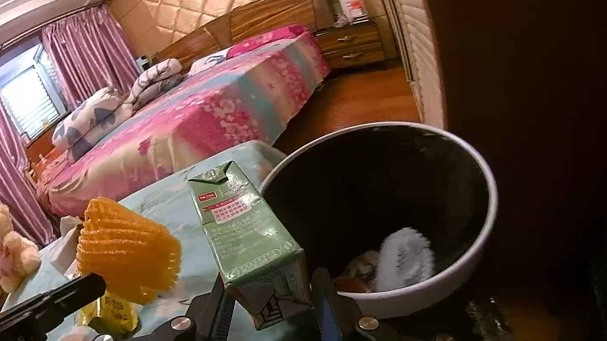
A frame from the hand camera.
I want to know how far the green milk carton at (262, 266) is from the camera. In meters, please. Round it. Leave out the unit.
0.09
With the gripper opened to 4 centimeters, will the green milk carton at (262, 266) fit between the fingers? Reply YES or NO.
YES
